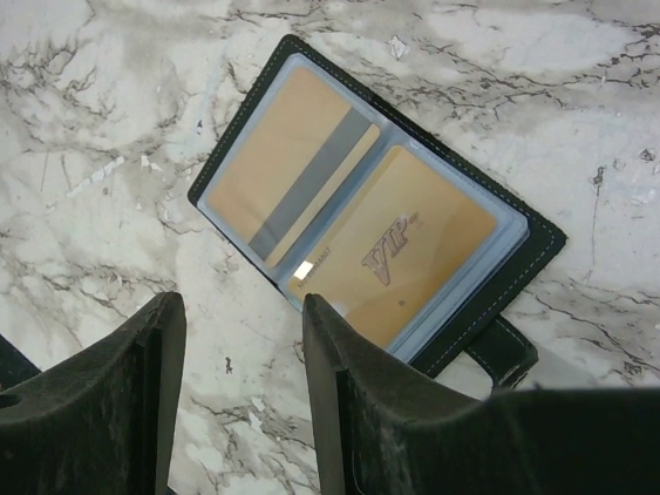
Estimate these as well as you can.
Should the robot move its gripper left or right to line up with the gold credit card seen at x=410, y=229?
right
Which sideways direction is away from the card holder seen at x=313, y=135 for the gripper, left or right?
left
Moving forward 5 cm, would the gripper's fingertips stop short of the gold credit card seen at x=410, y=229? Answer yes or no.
yes
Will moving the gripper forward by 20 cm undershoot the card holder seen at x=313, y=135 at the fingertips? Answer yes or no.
no
